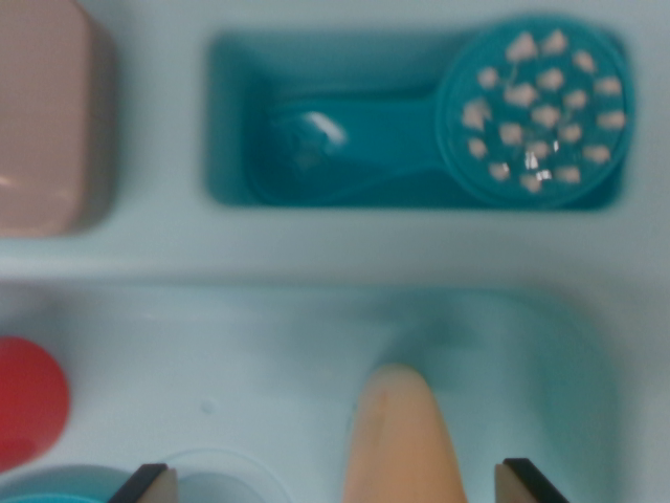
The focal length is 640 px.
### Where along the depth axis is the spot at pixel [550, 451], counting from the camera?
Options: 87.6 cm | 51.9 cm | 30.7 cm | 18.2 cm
18.2 cm

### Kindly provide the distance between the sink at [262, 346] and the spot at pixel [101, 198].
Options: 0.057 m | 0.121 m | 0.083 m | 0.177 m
0.083 m

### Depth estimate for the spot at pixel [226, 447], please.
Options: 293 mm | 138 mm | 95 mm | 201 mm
201 mm

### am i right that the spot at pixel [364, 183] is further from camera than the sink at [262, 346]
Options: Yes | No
No

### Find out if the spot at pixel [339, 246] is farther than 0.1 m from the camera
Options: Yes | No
Yes

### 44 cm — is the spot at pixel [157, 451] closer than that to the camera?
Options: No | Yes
Yes

